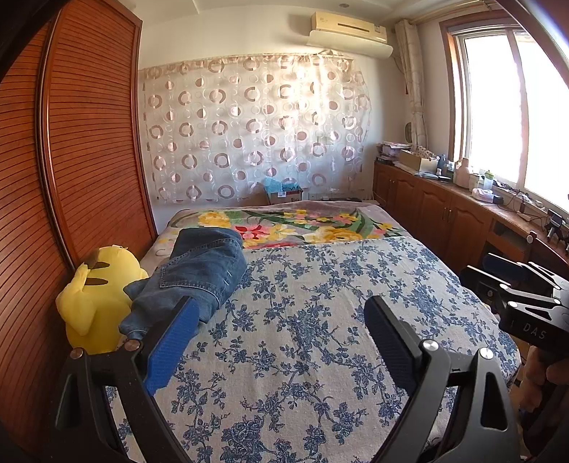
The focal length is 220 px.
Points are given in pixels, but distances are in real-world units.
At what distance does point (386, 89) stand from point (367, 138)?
1.989 ft

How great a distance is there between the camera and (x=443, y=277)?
381 mm

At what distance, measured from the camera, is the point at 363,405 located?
0.606ft

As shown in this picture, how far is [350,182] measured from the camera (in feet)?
6.918

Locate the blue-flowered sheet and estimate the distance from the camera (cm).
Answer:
(305, 323), 30.8 cm

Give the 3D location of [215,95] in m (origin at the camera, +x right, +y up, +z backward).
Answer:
(-0.593, 1.193, -1.622)

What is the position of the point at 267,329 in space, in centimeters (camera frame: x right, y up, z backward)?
(-2.4, -14.0, -29.8)

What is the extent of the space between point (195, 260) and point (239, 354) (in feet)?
0.562

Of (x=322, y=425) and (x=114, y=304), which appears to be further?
(x=114, y=304)

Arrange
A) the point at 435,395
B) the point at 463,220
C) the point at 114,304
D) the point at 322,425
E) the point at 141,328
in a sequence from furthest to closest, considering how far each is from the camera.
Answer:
the point at 463,220
the point at 114,304
the point at 141,328
the point at 322,425
the point at 435,395

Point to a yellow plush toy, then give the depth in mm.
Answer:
[95, 297], 419 mm

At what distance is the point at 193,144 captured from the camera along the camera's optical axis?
1783 millimetres

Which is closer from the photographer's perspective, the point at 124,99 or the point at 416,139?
the point at 124,99

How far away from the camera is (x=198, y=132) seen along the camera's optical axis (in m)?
1.747

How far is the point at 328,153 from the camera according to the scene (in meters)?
1.979

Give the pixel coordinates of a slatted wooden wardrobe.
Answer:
(80, 141)

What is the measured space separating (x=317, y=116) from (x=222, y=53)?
105.6 cm

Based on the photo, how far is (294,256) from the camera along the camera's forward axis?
473mm

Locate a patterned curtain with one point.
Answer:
(250, 131)

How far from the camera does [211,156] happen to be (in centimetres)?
185.6

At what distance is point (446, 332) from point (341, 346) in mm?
181
